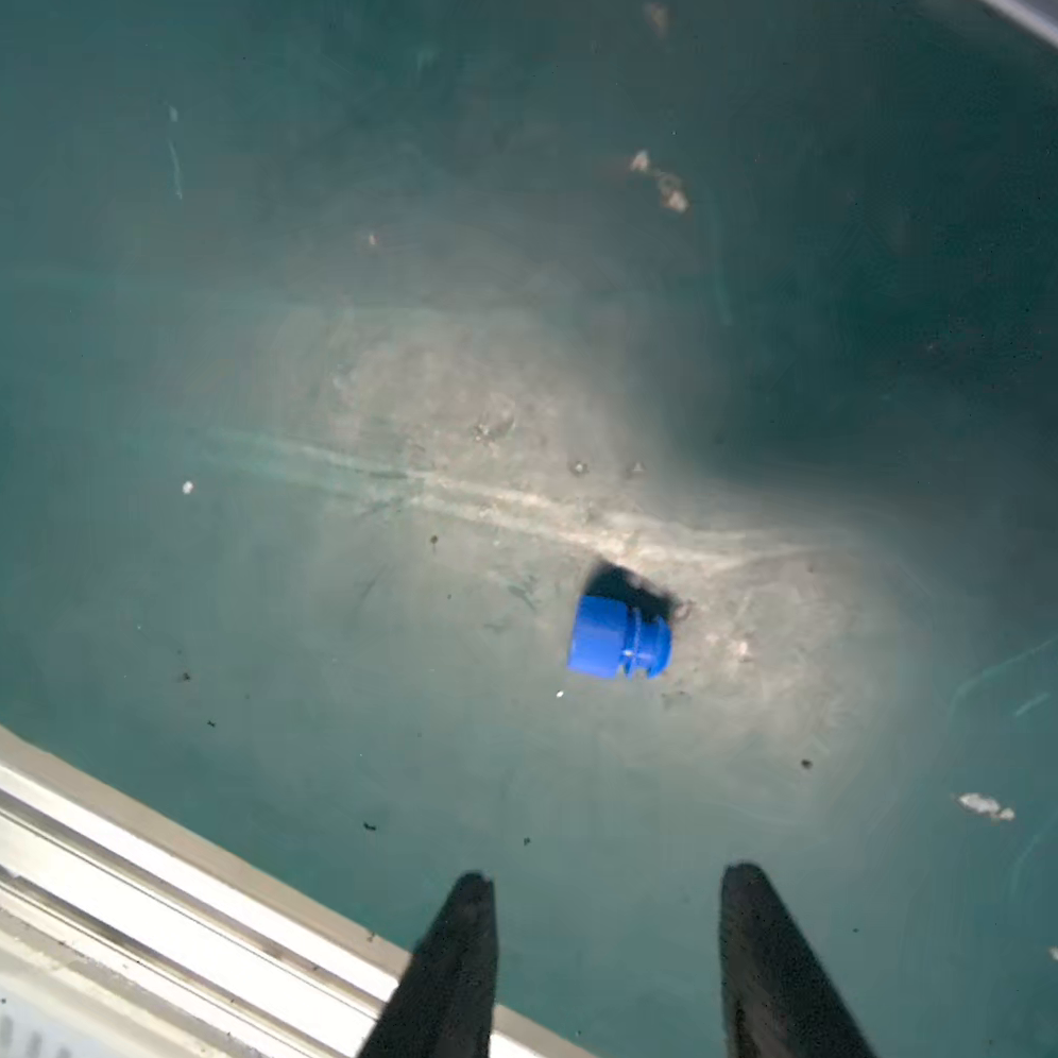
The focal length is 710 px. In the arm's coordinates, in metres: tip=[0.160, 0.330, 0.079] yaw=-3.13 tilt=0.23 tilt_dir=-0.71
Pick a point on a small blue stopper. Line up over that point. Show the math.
Small blue stopper: at (616, 645)
Where the gripper would land: (645, 680)
Error right in the picture ≈ -0.006 m
Error up in the picture ≈ 0.008 m
Picture right, in the arm's axes = (cos(yaw), sin(yaw)) = (cos(-3.13), sin(-3.13)) = (-1.000, -0.012)
Picture up, in the arm's axes = (-sin(yaw), cos(yaw)) = (0.012, -1.000)
Move = error right * picture right + error up * picture up = -0.006 * (-1.000, -0.012) + 0.008 * (0.012, -1.000) = (0.006, -0.008) m
Goal = tip + move = (0.160, 0.330) + (0.006, -0.008) = (0.166, 0.322) m
Length of the move = sqrt(0.006^2 + (-0.008)^2) = 0.010 m
Lined up before the move (within 0.02 m)? 0.010 < 0.02, so yes
